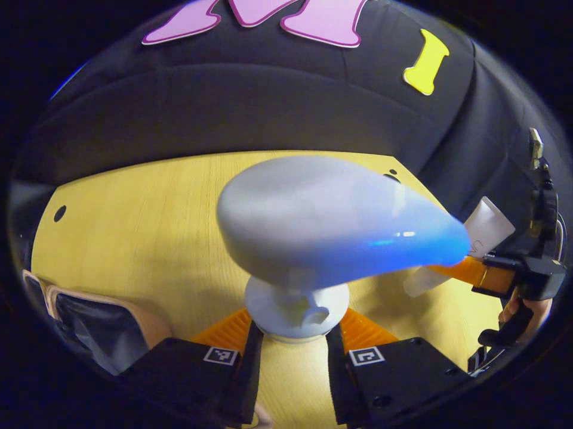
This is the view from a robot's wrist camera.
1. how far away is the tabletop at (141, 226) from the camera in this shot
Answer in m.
0.274 metres
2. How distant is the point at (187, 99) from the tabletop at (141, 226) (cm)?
26.2 centimetres
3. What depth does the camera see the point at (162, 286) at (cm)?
21.9 centimetres
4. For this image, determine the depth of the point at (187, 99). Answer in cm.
23.6 centimetres
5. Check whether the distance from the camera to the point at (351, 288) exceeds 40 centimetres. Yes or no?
no
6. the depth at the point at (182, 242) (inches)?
10.8 inches
